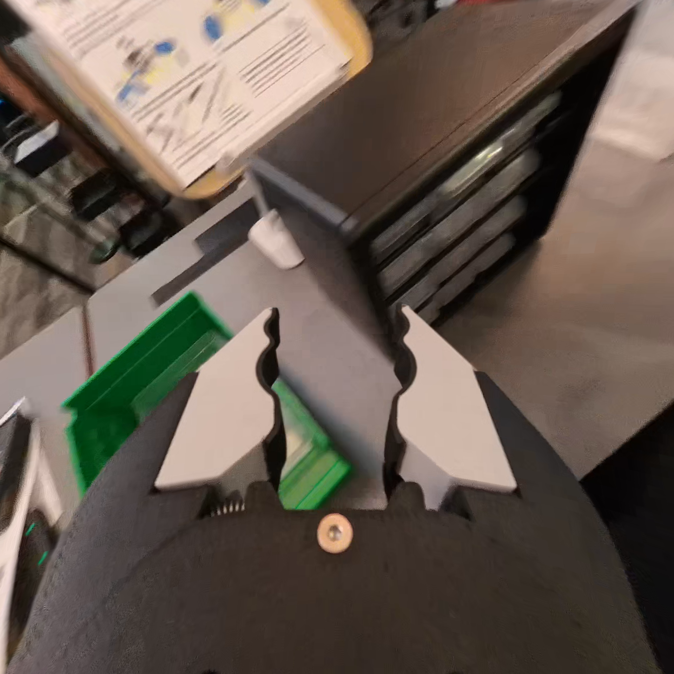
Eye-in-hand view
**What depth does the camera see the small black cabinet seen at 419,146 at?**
7.2 inches.

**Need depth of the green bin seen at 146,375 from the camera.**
15.2 inches.

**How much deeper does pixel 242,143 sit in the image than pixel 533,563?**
11.5 inches.

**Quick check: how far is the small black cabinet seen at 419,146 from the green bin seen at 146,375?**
16.3 inches.

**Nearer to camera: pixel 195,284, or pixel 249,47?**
Pixel 249,47.

